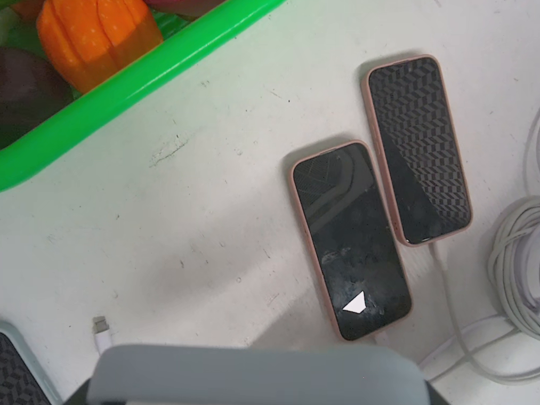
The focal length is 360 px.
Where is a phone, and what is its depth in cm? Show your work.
Location: (333, 183)
Endpoints: (324, 150), (377, 330)
Size in pixels = sqrt((377 - 324)**2 + (330 - 150)**2) = 188 px
Actual size ~ 14.8 cm
Distance = focal length * actual size / size in pixels = 360 * 14.8 / 188 = 28.3 cm
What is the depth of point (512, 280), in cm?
31.9
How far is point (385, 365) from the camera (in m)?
0.07
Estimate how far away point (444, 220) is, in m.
0.32
